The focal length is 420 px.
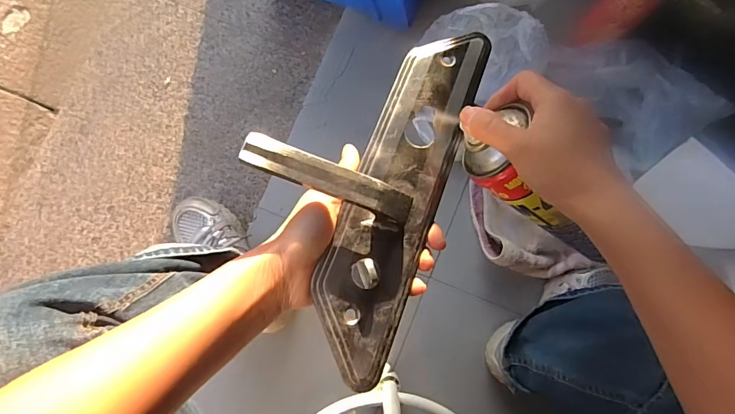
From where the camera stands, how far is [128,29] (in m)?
0.747

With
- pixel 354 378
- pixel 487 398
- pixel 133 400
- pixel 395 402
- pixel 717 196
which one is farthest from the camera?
pixel 487 398

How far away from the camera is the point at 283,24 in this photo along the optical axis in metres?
0.742

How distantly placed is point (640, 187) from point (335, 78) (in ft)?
1.543

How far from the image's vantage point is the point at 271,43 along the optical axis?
741 mm

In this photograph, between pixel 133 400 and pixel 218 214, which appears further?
pixel 218 214

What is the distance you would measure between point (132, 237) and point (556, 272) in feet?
2.285

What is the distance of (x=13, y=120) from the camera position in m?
0.738

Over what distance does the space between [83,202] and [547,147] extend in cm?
76.0

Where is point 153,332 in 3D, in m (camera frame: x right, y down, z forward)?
(-0.122, 0.071, 0.243)

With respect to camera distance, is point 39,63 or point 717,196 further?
point 39,63

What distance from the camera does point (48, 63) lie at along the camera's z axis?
0.749 meters

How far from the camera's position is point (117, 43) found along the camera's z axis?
0.746 meters

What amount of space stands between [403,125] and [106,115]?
0.645 meters

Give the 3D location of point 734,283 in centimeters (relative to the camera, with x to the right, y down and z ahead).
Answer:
(32.5, 6.7, 36.9)

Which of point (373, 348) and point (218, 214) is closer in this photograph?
point (373, 348)

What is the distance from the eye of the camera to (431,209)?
31.1cm

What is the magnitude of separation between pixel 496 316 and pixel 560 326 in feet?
0.503

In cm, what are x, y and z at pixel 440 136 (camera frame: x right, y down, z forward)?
(5.8, -5.5, 32.7)

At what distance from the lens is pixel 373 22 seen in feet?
2.283

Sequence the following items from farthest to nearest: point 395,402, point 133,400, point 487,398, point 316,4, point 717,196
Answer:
point 316,4, point 487,398, point 395,402, point 717,196, point 133,400

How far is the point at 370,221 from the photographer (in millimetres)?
297

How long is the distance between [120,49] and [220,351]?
701mm
